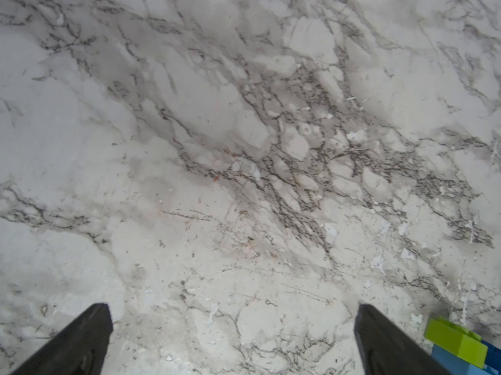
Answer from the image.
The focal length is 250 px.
required vertical TCP shift to the green brick at 452,340, wrist frame = Down by 137 millimeters.
required lateral move for the green brick at 452,340 = Right.
the green brick at 452,340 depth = 223 millimeters.
